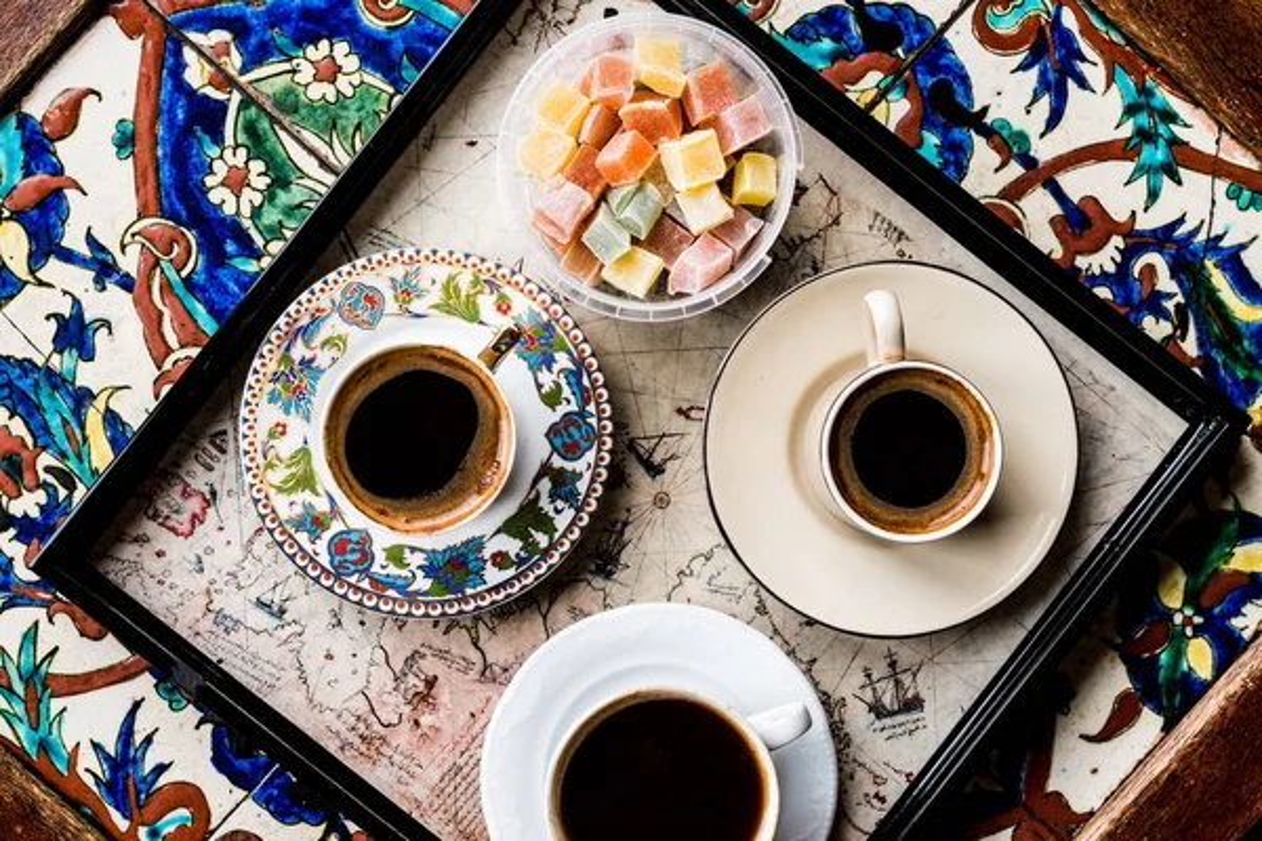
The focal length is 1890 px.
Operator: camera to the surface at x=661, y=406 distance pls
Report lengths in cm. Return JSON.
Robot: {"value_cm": 62.9}
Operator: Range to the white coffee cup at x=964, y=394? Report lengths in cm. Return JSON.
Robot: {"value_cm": 58.7}
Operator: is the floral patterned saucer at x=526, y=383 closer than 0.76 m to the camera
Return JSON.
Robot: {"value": true}
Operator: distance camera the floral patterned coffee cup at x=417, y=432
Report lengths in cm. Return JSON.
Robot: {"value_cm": 58.8}
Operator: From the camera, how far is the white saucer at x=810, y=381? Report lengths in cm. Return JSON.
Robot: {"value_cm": 60.5}
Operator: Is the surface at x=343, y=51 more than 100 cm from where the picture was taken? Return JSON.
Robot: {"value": false}
